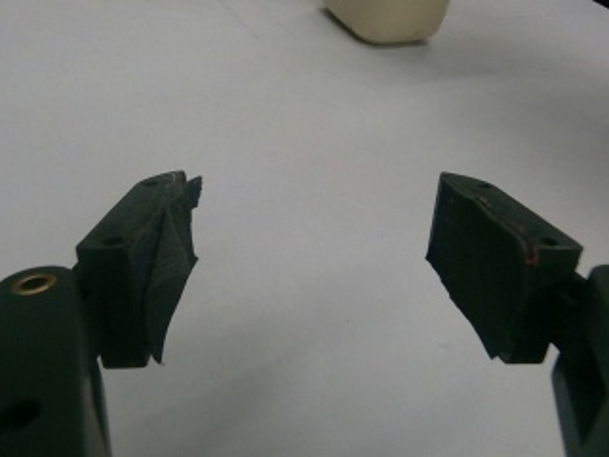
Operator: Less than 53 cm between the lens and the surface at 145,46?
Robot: Yes.
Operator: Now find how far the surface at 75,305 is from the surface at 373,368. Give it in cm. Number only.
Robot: 10.6
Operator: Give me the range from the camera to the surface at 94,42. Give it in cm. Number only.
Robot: 23.9
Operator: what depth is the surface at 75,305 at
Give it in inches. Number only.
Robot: 2.5
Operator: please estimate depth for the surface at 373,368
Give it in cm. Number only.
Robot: 14.4
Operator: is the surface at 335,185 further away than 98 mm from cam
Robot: Yes.
